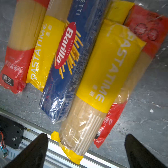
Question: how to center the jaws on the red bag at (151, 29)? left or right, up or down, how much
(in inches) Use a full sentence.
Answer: The planar move that aligns the end effector with the red bag at (151, 29) is 5 inches right and 4 inches up.

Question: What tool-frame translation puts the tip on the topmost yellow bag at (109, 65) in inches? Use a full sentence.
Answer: The end effector reaches the topmost yellow bag at (109, 65) with its fingertips after moving 2 inches right, 2 inches up and 4 inches forward.

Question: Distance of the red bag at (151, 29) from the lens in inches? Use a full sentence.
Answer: The red bag at (151, 29) has a depth from the camera of 7 inches.

